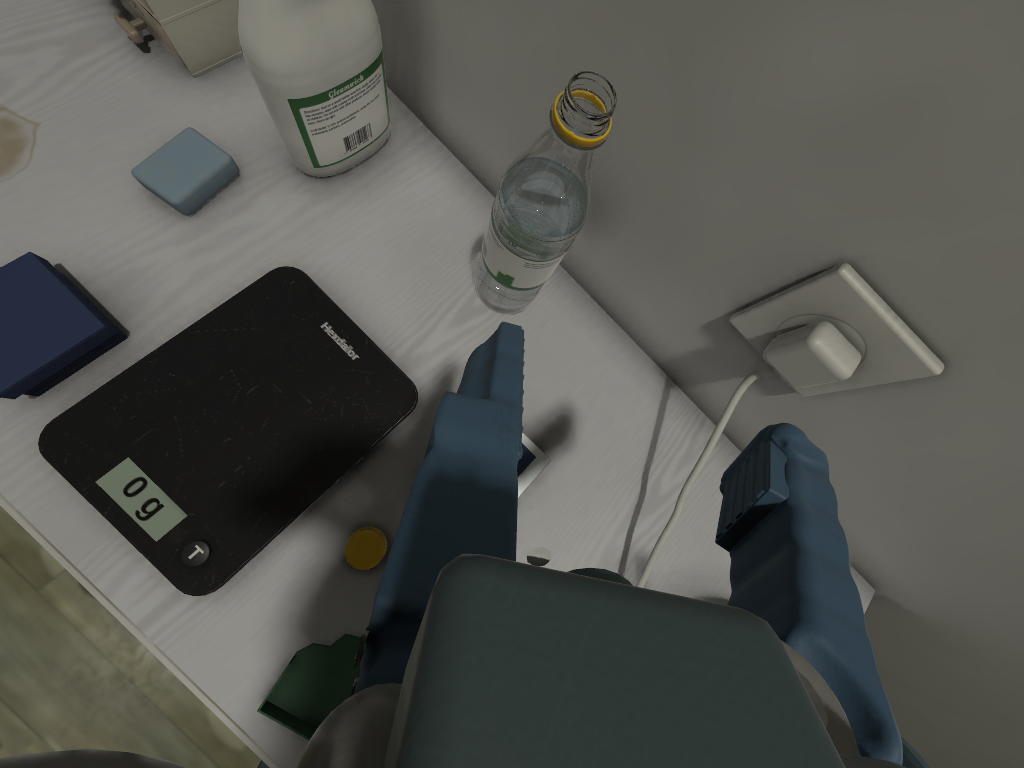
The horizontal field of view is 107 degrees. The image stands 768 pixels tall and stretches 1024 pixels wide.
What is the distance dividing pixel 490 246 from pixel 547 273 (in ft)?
0.162

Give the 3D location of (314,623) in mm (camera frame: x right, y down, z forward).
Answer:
(-155, 187, 295)

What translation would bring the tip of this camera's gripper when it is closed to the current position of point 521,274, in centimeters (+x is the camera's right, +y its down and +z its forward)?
(0.6, -7.6, 14.1)

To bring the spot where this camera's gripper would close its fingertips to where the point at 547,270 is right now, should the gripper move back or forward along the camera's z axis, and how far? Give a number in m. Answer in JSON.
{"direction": "forward", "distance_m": 0.142}

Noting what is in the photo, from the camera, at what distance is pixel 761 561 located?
0.100 m

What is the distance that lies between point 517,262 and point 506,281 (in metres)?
0.033

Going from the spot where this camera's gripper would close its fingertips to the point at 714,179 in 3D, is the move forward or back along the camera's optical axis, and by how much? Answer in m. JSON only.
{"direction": "forward", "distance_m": 0.082}

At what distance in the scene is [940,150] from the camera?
0.526 ft

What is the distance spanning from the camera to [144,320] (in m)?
0.309

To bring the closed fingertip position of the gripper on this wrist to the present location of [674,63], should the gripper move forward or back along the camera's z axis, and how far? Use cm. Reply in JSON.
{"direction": "forward", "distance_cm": 5.5}

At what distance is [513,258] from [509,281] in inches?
1.31

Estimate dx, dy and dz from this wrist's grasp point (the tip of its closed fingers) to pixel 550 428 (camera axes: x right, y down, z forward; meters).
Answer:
(0.036, 0.052, 0.216)

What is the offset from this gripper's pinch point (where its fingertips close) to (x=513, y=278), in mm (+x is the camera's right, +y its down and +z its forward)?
(0, -76, 150)

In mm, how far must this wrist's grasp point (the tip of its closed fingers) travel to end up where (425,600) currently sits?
106

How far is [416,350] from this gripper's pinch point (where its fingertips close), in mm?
222

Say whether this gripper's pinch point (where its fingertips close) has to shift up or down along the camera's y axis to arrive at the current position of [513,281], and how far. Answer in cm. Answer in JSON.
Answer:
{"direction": "up", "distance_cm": 7.4}

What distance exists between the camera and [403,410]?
0.322m

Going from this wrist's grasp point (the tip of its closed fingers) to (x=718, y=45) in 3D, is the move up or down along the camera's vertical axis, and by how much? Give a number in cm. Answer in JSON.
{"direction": "up", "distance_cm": 16.0}

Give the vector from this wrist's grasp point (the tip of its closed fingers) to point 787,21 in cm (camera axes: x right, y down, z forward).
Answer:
(12.0, -15.1, 1.5)

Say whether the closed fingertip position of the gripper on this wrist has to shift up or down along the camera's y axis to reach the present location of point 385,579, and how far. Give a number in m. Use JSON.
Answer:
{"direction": "down", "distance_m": 0.036}
